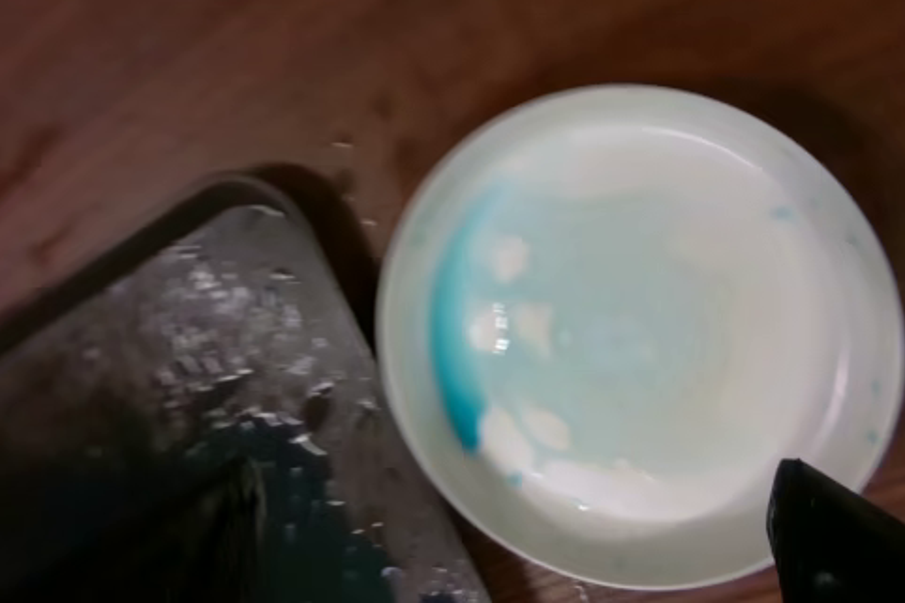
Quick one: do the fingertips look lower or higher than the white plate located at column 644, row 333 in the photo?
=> lower
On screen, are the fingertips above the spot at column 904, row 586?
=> yes
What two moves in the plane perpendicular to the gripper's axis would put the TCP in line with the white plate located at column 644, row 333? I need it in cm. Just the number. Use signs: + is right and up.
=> [5.0, -5.4]
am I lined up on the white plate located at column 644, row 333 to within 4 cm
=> no
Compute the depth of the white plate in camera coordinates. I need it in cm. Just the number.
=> 24.1
